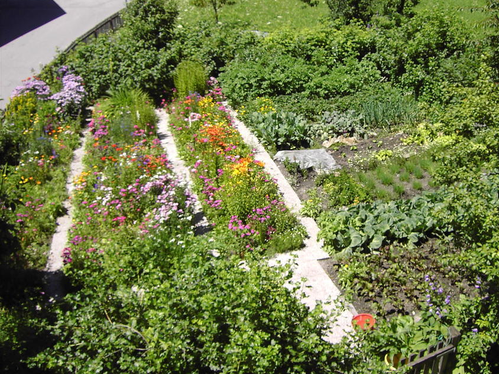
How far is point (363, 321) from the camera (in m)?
6.262
